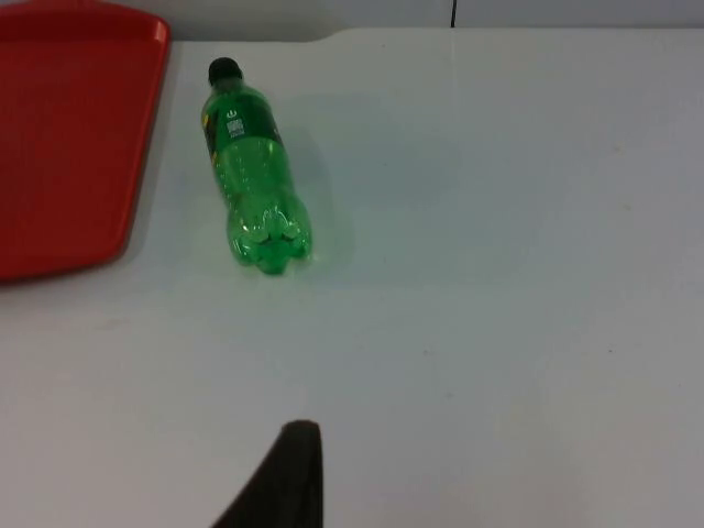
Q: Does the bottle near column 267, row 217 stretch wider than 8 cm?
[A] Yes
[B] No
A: B
